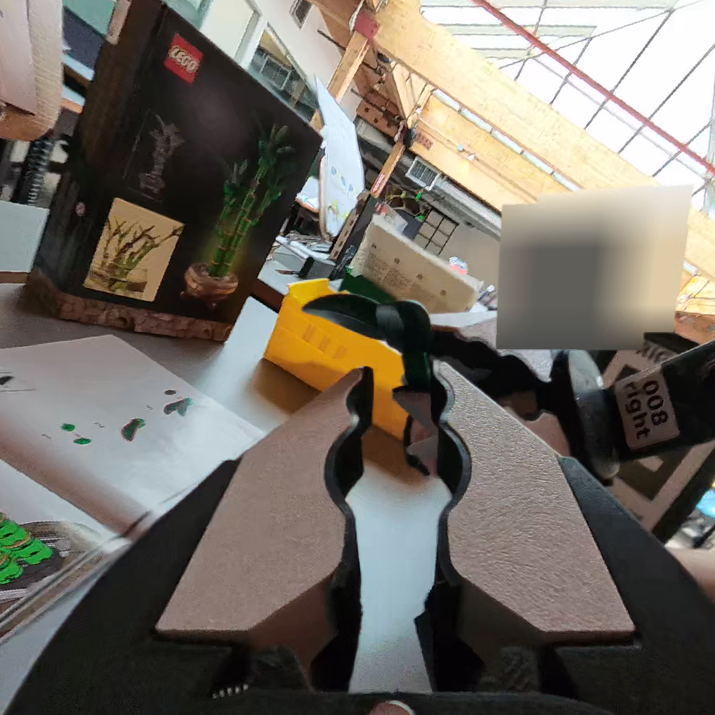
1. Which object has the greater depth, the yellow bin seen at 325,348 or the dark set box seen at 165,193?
the yellow bin
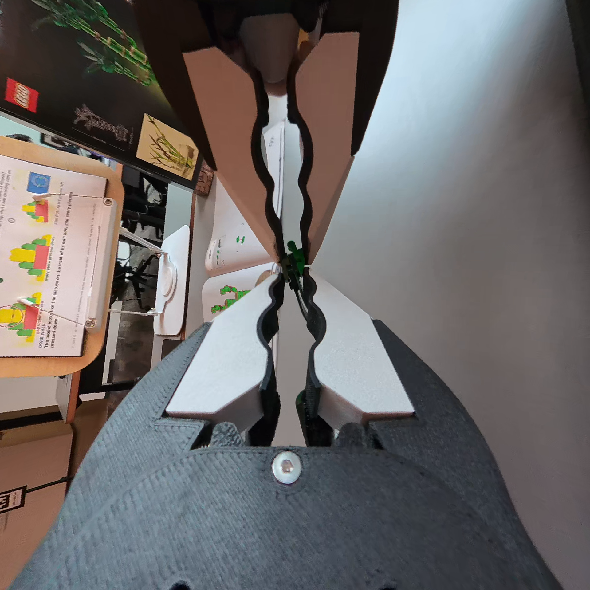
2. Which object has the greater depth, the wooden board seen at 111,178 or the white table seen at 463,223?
the wooden board
